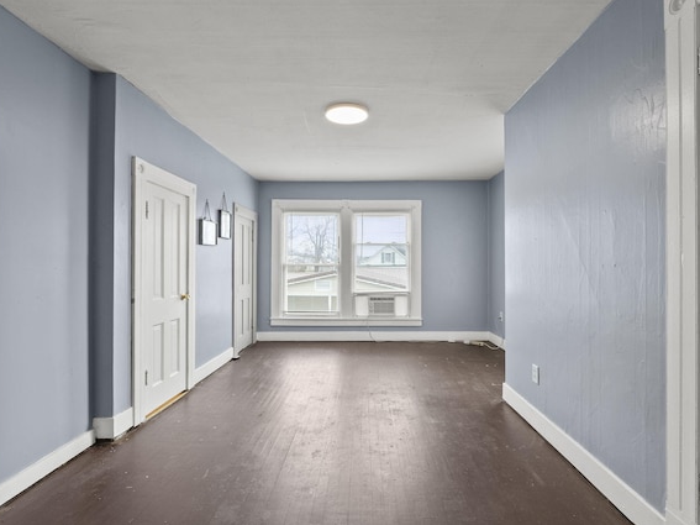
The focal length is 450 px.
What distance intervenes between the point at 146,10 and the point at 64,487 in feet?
8.50

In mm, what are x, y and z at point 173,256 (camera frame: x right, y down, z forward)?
(-1571, -55, 4050)

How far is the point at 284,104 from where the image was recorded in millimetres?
3718

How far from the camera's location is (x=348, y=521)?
210cm

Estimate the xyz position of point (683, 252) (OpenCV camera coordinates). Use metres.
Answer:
(1.29, -0.04, 1.72)

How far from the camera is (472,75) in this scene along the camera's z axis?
3.16 metres

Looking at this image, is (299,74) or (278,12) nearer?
(278,12)

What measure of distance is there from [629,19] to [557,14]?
1.23 ft

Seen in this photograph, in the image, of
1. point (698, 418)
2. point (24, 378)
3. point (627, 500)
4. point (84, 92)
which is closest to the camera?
point (698, 418)

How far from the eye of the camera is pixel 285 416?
11.7 ft

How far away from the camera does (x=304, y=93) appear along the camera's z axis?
348cm

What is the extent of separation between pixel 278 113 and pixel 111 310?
81.9 inches

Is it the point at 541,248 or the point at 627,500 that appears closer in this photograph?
the point at 627,500

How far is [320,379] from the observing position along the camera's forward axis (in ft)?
15.5

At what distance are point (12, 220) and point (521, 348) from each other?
3447mm

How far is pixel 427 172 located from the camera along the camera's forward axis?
6379 millimetres

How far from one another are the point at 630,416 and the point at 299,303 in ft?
17.9

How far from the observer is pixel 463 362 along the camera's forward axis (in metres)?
5.52

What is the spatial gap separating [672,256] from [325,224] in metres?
5.65

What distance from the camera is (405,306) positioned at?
23.1ft

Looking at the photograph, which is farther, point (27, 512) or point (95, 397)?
point (95, 397)

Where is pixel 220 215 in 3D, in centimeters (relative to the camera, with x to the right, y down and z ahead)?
(-150, -54, 525)

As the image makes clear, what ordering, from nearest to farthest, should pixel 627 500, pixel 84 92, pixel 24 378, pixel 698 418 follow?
1. pixel 698 418
2. pixel 627 500
3. pixel 24 378
4. pixel 84 92
